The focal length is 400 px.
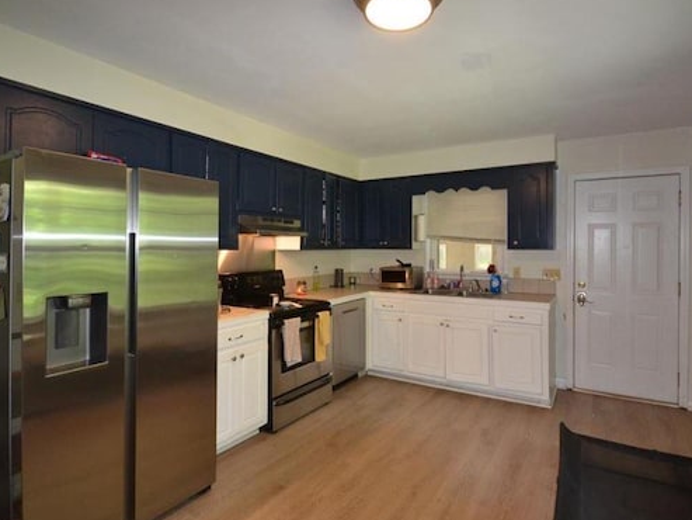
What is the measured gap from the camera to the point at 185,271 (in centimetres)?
221

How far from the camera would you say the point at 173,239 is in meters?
2.15

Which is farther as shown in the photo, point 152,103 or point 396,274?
point 396,274

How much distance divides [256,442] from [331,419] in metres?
0.62

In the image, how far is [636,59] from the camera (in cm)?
207

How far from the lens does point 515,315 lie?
3486mm

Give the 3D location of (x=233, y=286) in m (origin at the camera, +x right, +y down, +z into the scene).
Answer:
(-0.91, 0.21, 3.38)

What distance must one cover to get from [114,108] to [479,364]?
11.1 ft

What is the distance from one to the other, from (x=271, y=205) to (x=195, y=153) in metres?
0.83

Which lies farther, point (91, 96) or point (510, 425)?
point (510, 425)

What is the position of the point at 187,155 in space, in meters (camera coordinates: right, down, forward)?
(-1.07, -0.71, 2.78)

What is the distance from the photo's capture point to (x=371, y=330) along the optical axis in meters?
4.29

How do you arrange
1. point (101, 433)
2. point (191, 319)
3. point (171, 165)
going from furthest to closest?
point (171, 165) → point (191, 319) → point (101, 433)

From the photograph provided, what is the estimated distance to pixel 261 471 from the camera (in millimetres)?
2587

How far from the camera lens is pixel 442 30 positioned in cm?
184

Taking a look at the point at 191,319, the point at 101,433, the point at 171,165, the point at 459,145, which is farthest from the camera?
the point at 459,145

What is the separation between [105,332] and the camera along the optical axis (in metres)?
1.91

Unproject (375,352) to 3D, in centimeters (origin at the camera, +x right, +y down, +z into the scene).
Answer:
(32, 96, 426)

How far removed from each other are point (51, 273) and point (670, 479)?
2.56 meters

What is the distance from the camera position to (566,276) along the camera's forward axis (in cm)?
382

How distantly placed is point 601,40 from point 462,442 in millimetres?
2599

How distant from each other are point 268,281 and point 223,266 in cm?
42
